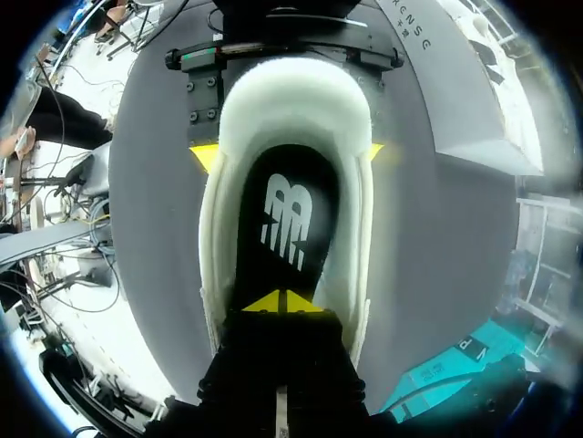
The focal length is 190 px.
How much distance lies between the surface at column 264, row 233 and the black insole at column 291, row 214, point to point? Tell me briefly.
approx 0.020 m
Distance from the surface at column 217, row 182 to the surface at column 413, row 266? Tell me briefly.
0.202 m or so.
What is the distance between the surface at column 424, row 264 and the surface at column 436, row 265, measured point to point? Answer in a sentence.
That's roughly 0.025 m.
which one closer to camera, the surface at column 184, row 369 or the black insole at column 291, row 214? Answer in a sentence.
The black insole at column 291, row 214 sits closer.
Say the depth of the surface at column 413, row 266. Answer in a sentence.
Its depth is about 0.170 m.
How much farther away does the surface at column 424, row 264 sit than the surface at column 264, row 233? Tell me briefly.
0.055 m more distance.
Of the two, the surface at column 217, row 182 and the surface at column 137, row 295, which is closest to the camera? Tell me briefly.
Looks like the surface at column 217, row 182.
